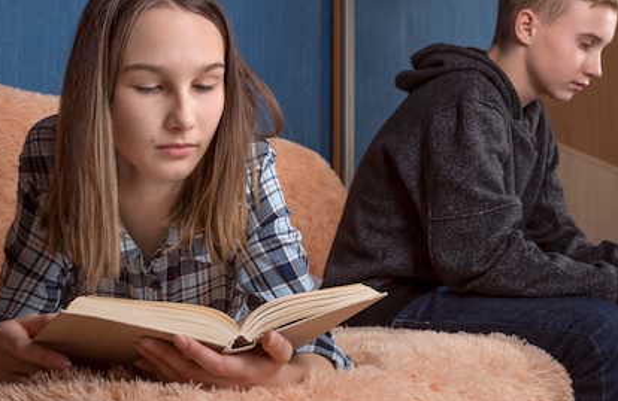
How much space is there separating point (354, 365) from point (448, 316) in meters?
0.33

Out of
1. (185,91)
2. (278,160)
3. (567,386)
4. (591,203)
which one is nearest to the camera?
(185,91)

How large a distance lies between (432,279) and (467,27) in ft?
3.95

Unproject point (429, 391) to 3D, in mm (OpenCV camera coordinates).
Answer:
(132, 210, 1148)

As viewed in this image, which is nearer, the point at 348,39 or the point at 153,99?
the point at 153,99

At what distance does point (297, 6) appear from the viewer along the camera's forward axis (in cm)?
256

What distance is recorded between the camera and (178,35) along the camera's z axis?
1.17 meters

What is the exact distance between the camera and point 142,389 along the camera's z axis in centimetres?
95

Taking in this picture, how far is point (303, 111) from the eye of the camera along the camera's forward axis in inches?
103

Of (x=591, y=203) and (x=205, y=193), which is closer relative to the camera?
(x=205, y=193)

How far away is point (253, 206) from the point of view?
126 centimetres

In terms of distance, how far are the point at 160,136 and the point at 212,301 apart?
23 centimetres

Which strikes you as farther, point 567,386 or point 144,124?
point 567,386

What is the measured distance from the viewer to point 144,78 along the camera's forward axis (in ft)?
3.82

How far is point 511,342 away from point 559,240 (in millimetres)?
498

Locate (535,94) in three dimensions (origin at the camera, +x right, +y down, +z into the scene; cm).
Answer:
(39, -18, 178)

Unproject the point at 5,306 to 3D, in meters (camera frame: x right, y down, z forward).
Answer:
(-0.35, 0.12, 1.21)

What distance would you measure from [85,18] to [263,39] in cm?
126

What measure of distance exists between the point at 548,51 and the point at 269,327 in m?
0.97

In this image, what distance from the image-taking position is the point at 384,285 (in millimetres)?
1615

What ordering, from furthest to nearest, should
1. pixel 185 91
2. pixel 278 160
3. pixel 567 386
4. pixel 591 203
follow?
pixel 591 203 → pixel 278 160 → pixel 567 386 → pixel 185 91

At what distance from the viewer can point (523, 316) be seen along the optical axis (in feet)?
4.86

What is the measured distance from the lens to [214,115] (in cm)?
118
